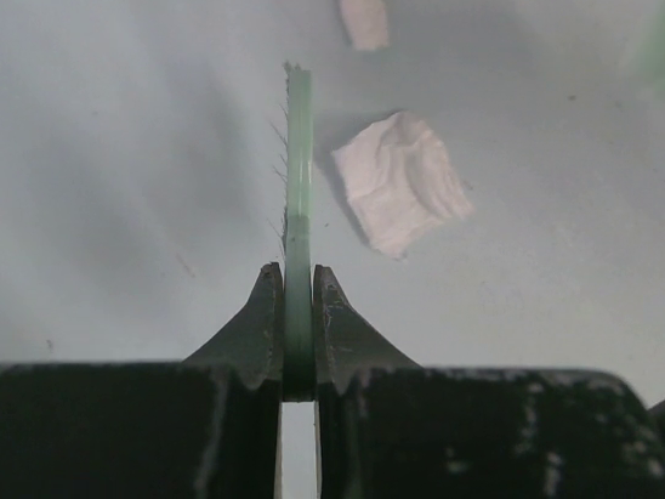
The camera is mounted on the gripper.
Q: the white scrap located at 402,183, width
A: Maybe 8.6 centimeters.
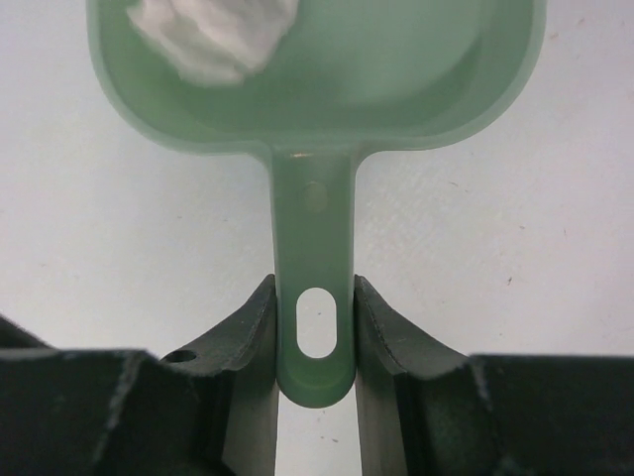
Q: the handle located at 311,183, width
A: Maybe 2.5 centimeters.
